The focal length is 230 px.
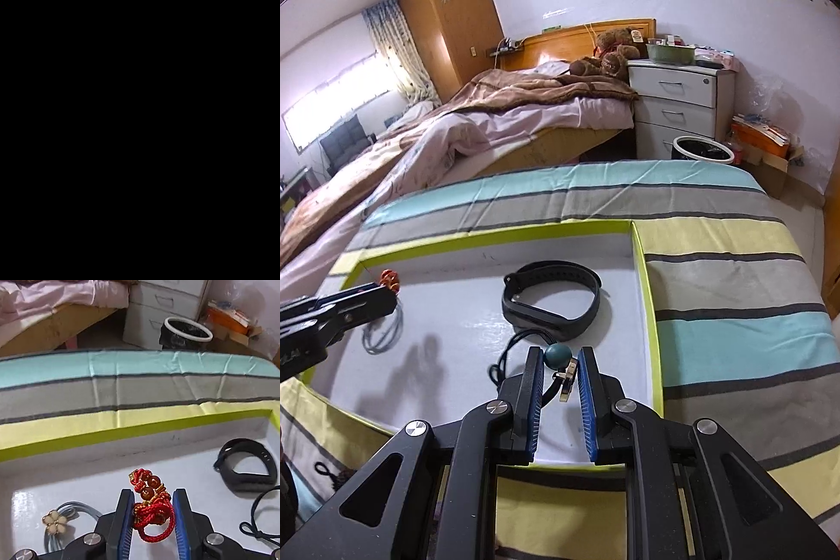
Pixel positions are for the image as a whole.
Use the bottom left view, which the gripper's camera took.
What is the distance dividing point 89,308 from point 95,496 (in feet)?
3.066

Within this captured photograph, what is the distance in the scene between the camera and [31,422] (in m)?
0.202

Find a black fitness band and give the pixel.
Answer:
(247,471)

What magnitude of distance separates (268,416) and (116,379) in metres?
0.179

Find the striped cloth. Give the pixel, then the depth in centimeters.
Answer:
(91,401), 23.1 centimeters

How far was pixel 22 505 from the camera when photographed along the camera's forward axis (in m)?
0.145

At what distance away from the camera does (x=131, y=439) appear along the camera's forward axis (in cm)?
17.9

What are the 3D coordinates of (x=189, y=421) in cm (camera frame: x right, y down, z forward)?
(4.3, 0.1, 19.2)

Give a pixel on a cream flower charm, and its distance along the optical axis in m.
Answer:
(55, 522), 0.129 m

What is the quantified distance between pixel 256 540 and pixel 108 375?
231 mm

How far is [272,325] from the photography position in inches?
51.16

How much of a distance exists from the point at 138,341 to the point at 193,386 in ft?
3.658

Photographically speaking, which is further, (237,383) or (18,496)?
(237,383)

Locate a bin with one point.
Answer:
(187, 333)

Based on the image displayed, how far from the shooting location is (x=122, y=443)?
17.9 centimetres

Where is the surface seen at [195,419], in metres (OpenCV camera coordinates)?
(0.048, -0.001, 0.193)

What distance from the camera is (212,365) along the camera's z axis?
317 millimetres

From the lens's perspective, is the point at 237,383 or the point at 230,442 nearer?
the point at 230,442

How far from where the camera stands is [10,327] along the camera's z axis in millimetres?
584

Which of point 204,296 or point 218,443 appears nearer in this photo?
point 218,443

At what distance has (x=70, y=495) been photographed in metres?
0.157
